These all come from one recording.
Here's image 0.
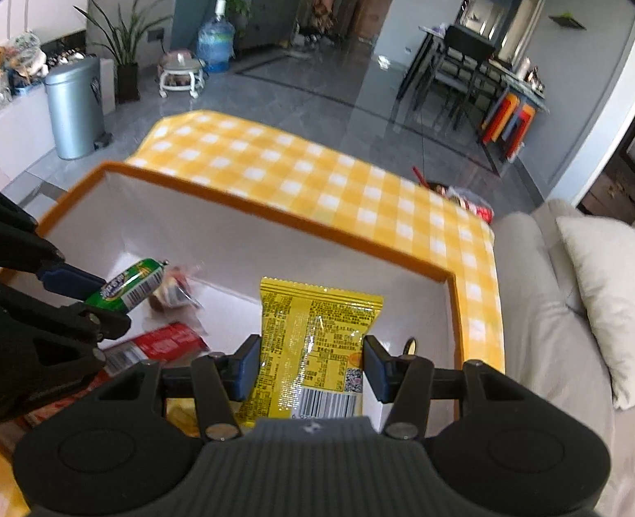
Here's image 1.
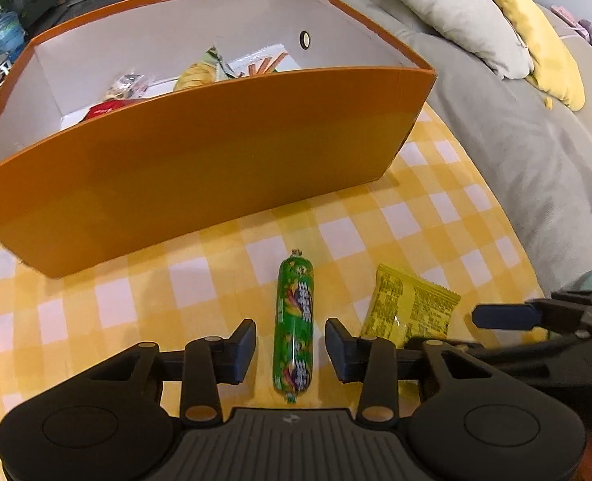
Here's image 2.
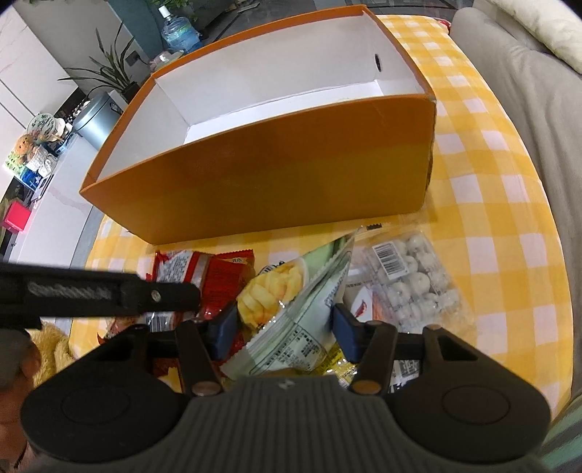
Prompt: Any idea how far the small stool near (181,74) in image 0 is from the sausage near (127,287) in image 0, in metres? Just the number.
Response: 1.744

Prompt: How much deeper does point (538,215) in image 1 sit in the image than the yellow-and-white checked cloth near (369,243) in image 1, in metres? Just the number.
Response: 0.133

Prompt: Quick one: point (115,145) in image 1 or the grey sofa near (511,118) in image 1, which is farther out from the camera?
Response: grey sofa near (511,118) in image 1

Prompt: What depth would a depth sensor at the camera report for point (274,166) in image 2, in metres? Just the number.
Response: 0.172

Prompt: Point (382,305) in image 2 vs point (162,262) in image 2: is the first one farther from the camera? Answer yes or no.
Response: No.

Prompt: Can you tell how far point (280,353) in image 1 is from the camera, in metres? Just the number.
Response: 0.160

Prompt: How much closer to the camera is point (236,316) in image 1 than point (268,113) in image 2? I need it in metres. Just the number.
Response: 0.148

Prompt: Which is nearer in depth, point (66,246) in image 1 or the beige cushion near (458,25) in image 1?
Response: point (66,246) in image 1

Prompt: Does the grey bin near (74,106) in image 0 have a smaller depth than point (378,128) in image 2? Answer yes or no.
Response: No.

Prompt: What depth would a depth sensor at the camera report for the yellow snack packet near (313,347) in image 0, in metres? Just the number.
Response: 0.137

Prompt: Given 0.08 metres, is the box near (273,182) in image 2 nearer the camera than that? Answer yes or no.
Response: No.

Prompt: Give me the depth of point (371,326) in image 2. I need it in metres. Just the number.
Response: 0.095

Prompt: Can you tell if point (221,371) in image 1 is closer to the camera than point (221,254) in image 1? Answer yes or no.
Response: Yes.

